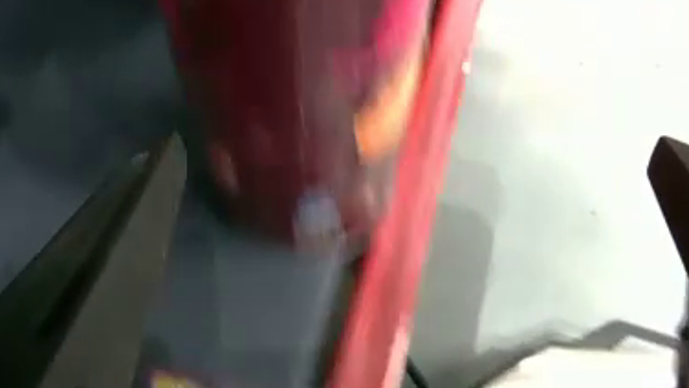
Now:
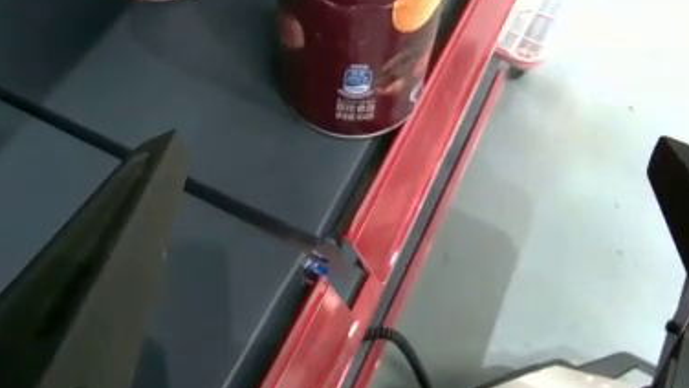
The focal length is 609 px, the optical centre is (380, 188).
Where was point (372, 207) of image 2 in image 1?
[356, 332]
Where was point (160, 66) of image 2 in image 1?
[59, 193]
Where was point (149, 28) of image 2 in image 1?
[38, 142]
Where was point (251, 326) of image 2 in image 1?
out of view
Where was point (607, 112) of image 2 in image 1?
[559, 71]
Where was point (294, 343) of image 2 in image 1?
out of view
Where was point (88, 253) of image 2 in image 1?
on the gripper
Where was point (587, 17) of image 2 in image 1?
out of view
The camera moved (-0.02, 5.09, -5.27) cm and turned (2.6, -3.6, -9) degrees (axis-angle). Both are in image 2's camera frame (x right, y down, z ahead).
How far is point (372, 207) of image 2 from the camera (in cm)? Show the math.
Same point in image 1: (356, 332)
Lens distortion: small
With the camera's turn undone = (356, 332) rotated by (-2.6, 3.6, 9) degrees = (369, 359)
Shift in y = 359 − 207 = 152 px
Pixels from centre = 359 − 188 = 171 px
Depth = (focal length × move down − pixels from centre × move ahead) / shift = (609 × 5.09 − 171 × (-5.27)) / 152 = (3099.81 − (-901.17)) / 152 = 4000.98 / 152 = 26.3 cm
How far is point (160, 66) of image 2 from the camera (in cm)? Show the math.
Same point in image 1: (59, 193)
Lens distortion: small
With the camera's turn undone = (59, 193) rotated by (-2.6, 3.6, 9) degrees = (107, 174)
Shift in y = 174 − 66 = 108 px
Pixels from centre = 174 − 188 = -14 px
Depth = (focal length × move down − pixels from centre × move ahead) / shift = (609 × 5.09 − (-14) × (-5.27)) / 108 = (3099.81 − 73.78) / 108 = 3026.03 / 108 = 28.0 cm
